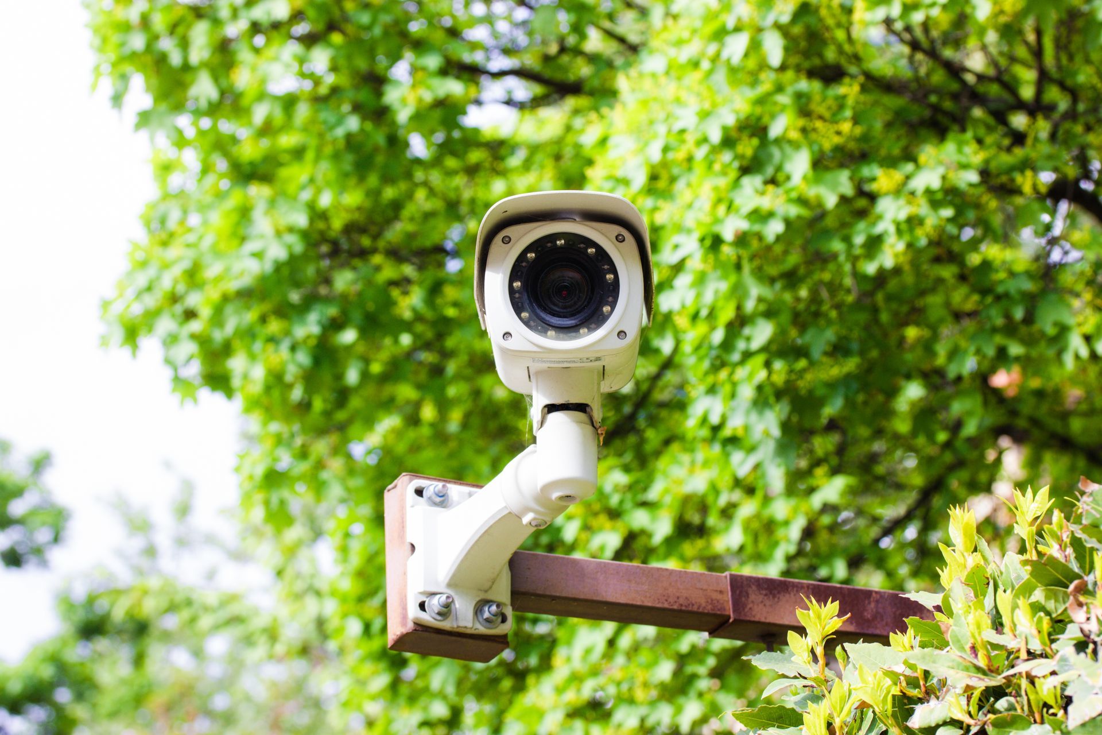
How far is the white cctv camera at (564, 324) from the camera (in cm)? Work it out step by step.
Edges: (537, 192), (537, 430)
Real span ≈ 13.7 cm
Span in pixels = 430 − 192 = 238 px
Focal length ≈ 2000 px
Depth = focal length × real span / span in pixels = 2000 × 13.7 / 238 = 115.1 cm
